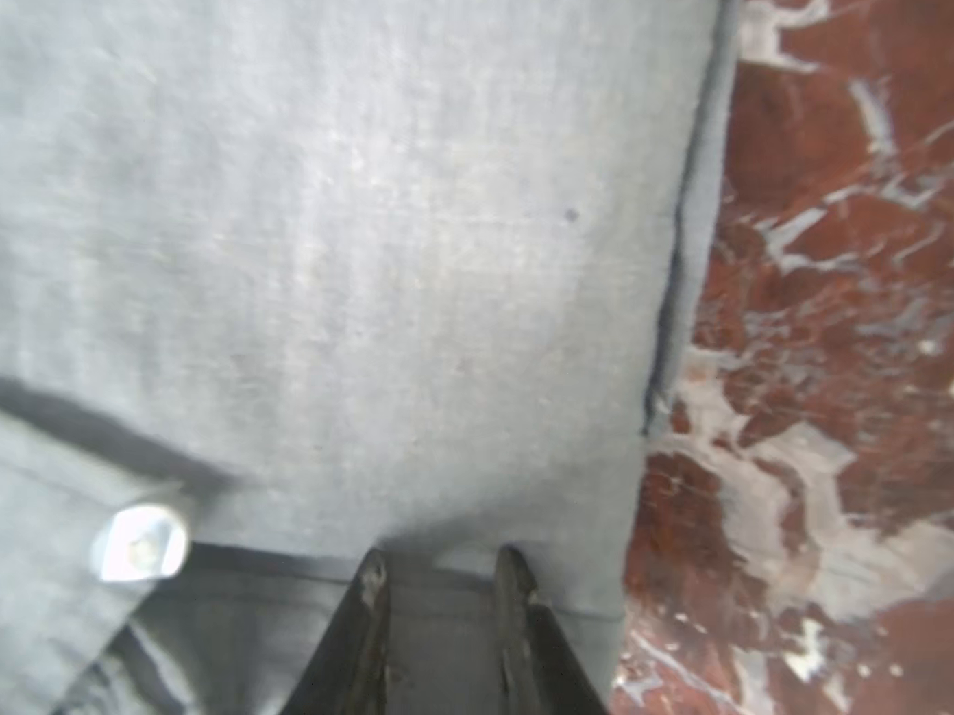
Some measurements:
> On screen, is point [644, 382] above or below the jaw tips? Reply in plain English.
In the frame, point [644, 382] is above the jaw tips.
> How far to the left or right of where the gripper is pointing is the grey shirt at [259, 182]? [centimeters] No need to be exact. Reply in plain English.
Laterally, the grey shirt at [259, 182] lies away from the gripper tips by 3 centimeters left.
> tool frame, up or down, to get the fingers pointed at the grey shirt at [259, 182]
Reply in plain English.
In the gripper's frame, pointing straight at the grey shirt at [259, 182] requires the gripper to move up.
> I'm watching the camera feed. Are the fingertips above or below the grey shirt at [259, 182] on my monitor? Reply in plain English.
In the 2D image, the fingertips are below the grey shirt at [259, 182].
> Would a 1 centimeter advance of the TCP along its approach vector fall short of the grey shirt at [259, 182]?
Yes
